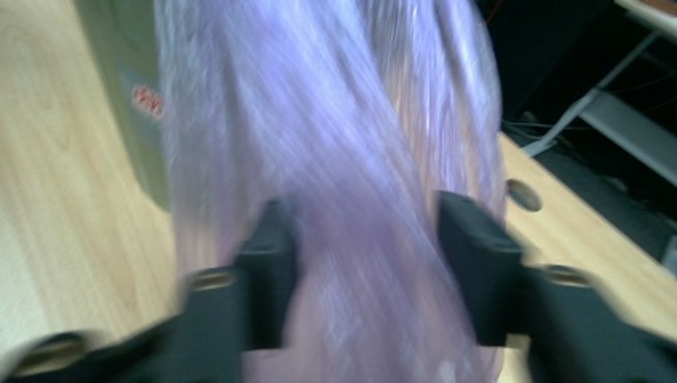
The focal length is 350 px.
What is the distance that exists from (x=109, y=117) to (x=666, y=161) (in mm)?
2061

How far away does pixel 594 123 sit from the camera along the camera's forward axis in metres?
1.642

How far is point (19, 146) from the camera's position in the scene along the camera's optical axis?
0.822 ft

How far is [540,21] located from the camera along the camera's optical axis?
154.9 centimetres

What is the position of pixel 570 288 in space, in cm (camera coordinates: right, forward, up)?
(4.0, 5.9, -1.7)

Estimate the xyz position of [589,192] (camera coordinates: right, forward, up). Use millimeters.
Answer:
(1262, 1723, -4)

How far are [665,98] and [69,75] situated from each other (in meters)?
2.135

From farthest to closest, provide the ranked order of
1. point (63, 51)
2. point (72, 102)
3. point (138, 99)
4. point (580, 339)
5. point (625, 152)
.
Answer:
point (625, 152) > point (63, 51) > point (72, 102) > point (138, 99) > point (580, 339)

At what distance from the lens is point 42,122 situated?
0.269 meters

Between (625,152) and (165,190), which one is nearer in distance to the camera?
(165,190)

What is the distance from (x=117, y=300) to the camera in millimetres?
207

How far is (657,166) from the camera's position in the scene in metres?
1.548

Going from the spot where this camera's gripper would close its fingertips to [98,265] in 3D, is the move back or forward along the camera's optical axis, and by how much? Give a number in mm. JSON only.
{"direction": "forward", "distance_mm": 103}

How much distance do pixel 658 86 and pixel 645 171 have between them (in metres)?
0.429

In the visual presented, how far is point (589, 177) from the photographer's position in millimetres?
1816

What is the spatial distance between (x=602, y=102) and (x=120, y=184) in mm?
1989

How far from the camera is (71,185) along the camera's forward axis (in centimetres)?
24.3

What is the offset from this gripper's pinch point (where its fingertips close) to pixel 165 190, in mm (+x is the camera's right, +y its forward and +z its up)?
(-125, 121, 7)

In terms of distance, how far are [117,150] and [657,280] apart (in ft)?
1.835

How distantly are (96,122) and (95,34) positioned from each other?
0.153 metres

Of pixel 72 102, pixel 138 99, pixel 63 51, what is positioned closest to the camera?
pixel 138 99

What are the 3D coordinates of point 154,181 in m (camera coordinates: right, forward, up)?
(-0.123, 0.232, 0.007)

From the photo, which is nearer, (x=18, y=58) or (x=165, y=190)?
(x=165, y=190)

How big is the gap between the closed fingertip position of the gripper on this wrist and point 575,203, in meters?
0.436

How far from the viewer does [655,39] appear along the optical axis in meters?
1.380

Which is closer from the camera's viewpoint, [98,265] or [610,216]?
[98,265]

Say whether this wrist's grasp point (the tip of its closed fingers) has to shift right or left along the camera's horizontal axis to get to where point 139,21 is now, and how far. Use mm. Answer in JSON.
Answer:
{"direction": "left", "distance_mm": 85}
